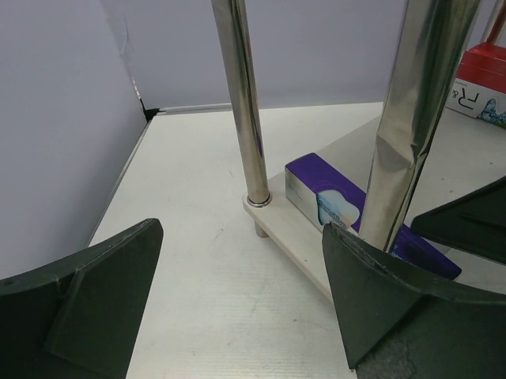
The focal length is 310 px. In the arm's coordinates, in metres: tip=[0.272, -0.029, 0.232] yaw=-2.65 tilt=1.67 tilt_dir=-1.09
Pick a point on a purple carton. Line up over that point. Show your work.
Purple carton: at (319, 189)
Going straight down, the gripper lands at: (273, 367)
Error right in the image ≈ 0.058 m
Error up in the image ≈ 0.130 m
Image right, in the arm's axes = (cos(yaw), sin(yaw)) = (cos(-2.65), sin(-2.65)) = (-0.882, -0.472)
Image up, in the arm's axes = (-sin(yaw), cos(yaw)) = (0.472, -0.882)
Move = error right × image right + error up × image up = 0.058 × (-0.882, -0.472) + 0.130 × (0.472, -0.882) = (0.010, -0.142) m
Goal = tip + move = (0.272, -0.029) + (0.010, -0.142) = (0.282, -0.171) m
Distance to move = √(0.010² + (-0.142)²) = 0.142 m
Already lined up (within 0.02 m)? 0.142 ≥ 0.02, so no
